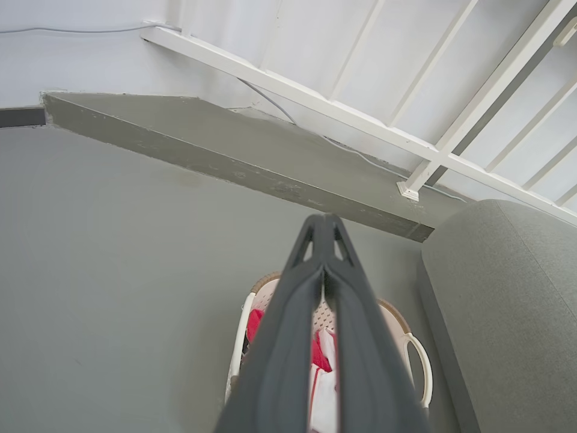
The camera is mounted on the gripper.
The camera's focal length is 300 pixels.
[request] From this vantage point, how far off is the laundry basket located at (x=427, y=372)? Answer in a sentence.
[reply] I'd estimate 412 mm.
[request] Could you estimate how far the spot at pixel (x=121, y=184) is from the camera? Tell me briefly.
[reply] Depth: 641 mm.
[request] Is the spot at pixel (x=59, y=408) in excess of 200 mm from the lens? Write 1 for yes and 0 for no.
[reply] 1
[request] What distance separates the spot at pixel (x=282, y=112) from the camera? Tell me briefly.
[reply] Estimated at 981 mm.
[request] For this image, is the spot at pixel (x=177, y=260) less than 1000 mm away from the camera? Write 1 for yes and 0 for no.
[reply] 1
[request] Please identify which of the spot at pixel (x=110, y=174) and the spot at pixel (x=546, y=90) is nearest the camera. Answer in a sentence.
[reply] It looks like the spot at pixel (x=110, y=174) is nearer.
